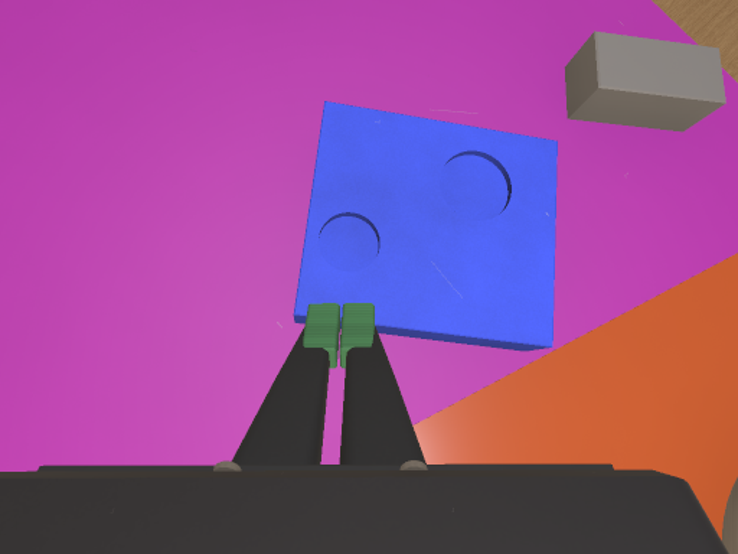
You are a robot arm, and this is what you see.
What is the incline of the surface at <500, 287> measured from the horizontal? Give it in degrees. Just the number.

0

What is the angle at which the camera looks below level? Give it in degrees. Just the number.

76

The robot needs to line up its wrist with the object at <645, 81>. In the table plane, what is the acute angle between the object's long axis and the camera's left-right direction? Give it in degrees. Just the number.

2

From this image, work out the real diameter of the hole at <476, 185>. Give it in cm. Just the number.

3.1

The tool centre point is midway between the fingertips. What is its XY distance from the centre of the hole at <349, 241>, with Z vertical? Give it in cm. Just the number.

3.3

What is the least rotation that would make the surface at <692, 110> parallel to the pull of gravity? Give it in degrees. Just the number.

0

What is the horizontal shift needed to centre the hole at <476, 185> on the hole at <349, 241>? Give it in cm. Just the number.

5.8

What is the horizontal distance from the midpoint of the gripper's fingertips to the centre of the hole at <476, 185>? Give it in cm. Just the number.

8.2

